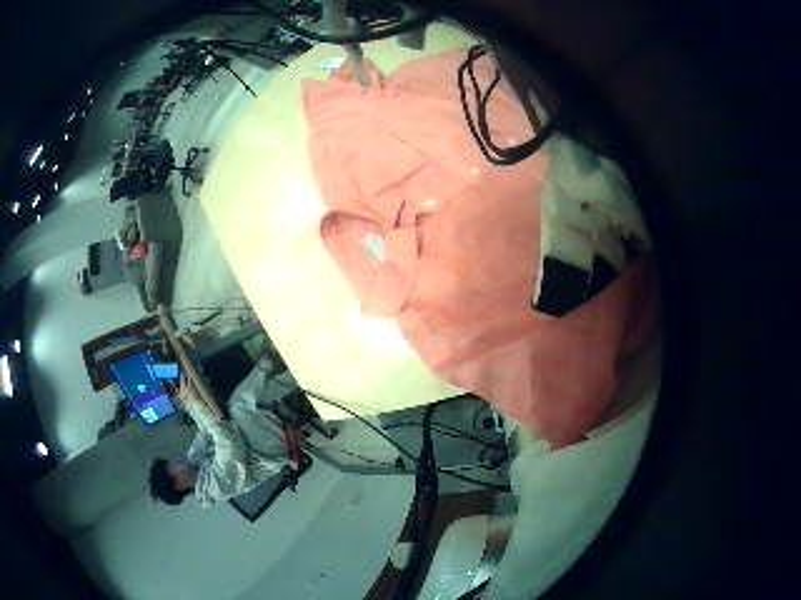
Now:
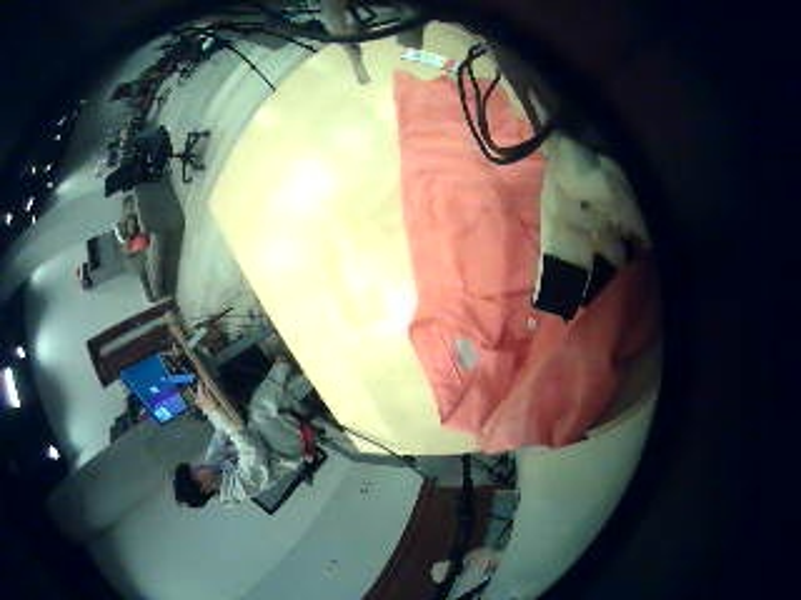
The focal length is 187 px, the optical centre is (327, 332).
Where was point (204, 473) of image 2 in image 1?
[180, 470]
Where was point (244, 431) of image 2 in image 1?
[221, 423]
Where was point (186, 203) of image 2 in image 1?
[185, 216]
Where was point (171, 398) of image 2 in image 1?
[158, 399]
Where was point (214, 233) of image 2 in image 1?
[209, 242]
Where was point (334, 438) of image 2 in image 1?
[320, 445]
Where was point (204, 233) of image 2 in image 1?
[200, 243]
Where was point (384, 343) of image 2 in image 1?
[321, 275]
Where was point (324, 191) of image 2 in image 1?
[274, 168]
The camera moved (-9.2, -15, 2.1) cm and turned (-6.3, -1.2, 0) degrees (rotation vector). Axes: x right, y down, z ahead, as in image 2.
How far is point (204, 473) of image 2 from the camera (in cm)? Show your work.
In image 1: (180, 470)
Lens distortion: too large to triangulate
Depth by eye ≈ 80.7 cm
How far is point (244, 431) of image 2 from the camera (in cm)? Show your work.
In image 1: (221, 423)
Lens distortion: too large to triangulate
Depth by eye ≈ 89.4 cm
